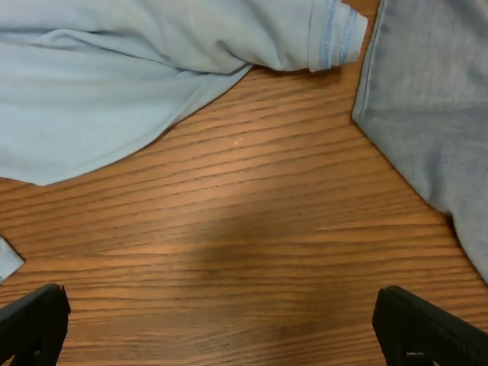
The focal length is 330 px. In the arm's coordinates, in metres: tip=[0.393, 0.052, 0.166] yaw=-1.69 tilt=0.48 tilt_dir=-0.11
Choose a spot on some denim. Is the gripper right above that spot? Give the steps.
Denim: pixel (448, 132)
Where the gripper would land: (222, 236)
Gap right in the image ~ 0.172 m
Gap up in the image ~ 0.081 m
Image right, in the arm's axes = (cos(yaw), sin(yaw)) = (cos(-1.69), sin(-1.69)) = (-0.119, -0.993)
Image up, in the arm's axes = (-sin(yaw), cos(yaw)) = (0.993, -0.119)
Move = gap right * image right + gap up * image up = 0.172 * (-0.119, -0.993) + 0.081 * (0.993, -0.119) = (0.060, -0.180) m
New position = tip + move = (0.393, 0.052) + (0.060, -0.180) = (0.453, -0.128) m
Length of the move = sqrt(0.060**2 + (-0.180)**2) = 0.190 m
Lined up (within 0.02 m)? 0.190 >= 0.02, so no
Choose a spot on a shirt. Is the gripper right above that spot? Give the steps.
Shirt: pixel (81, 92)
Where the gripper would land: (222, 236)
Gap right in the image ~ -0.120 m
Gap up in the image ~ 0.121 m
Image right, in the arm's axes = (cos(yaw), sin(yaw)) = (cos(-1.69), sin(-1.69)) = (-0.119, -0.993)
Image up, in the arm's axes = (-sin(yaw), cos(yaw)) = (0.993, -0.119)
Move = gap right * image right + gap up * image up = -0.120 * (-0.119, -0.993) + 0.121 * (0.993, -0.119) = (0.134, 0.105) m
New position = tip + move = (0.393, 0.052) + (0.134, 0.105) = (0.527, 0.157) m
Length of the move = sqrt(0.134**2 + 0.105**2) = 0.170 m
Lined up (within 0.02 m)? 0.170 >= 0.02, so no
